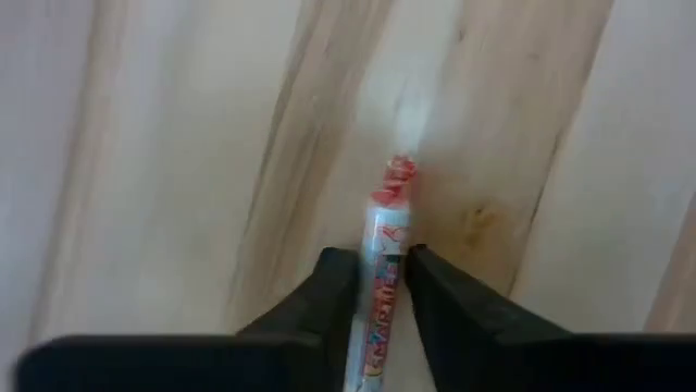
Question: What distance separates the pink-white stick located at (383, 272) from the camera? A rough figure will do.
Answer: I'd estimate 9 centimeters.

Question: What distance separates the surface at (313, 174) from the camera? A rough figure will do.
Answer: I'd estimate 10 centimeters.

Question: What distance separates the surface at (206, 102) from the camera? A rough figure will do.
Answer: I'd estimate 10 centimeters.

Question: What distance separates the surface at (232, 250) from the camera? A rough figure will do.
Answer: I'd estimate 10 centimeters.

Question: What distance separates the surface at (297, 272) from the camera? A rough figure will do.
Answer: I'd estimate 10 centimeters.

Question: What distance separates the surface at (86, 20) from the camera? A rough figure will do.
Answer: I'd estimate 9 centimeters.

